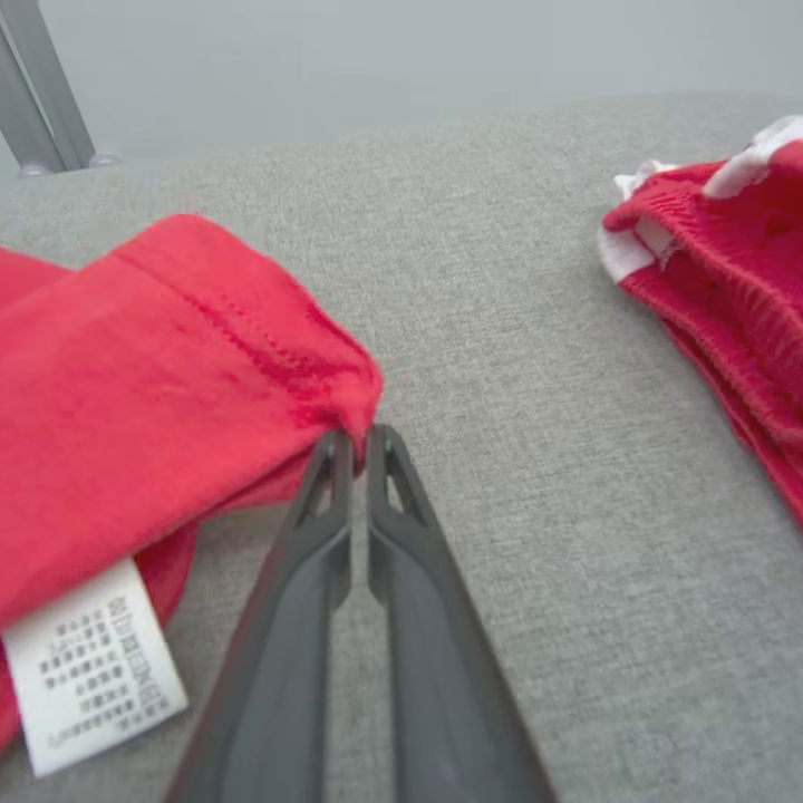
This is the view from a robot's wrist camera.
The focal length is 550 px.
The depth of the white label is 9.2 cm.
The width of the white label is 2.6 cm.
